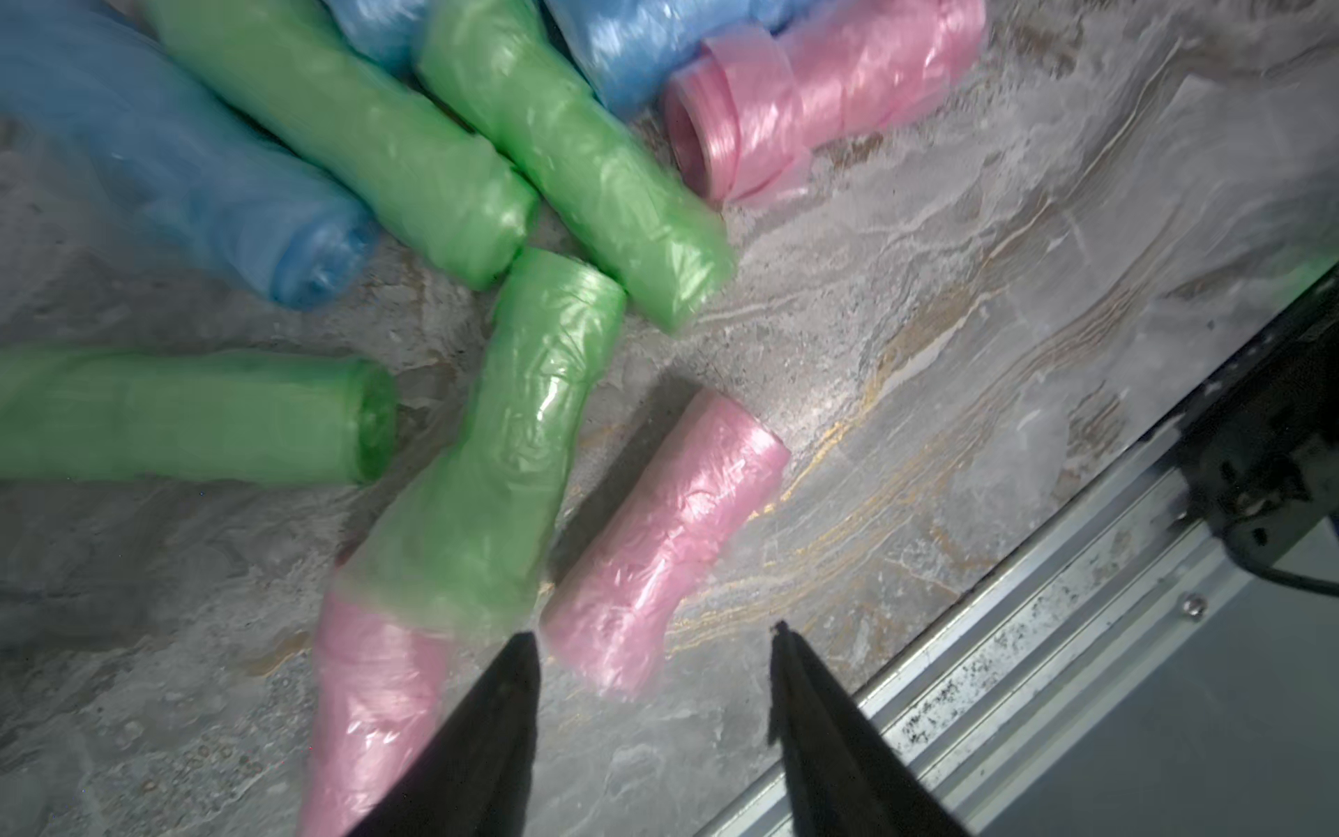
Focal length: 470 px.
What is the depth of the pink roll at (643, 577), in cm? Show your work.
Real size ≈ 9.7 cm
Opposite edges: (576, 670), (756, 421)
Apparent size = √((756 − 576)² + (670 − 421)²) = 307 px
Distance from the camera = focal length × real size ÷ apparent size = 470 × 9.7 ÷ 307 = 14.9 cm
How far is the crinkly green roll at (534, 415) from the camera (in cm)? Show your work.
Real size ≈ 11.5 cm
Opposite edges: (415, 626), (611, 280)
Apparent size = √((611 − 415)² + (626 − 280)²) = 398 px
Distance from the camera = focal length × real size ÷ apparent size = 470 × 11.5 ÷ 398 = 13.6 cm
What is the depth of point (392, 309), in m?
0.165
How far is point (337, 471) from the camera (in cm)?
14.0
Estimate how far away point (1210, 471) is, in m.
0.209
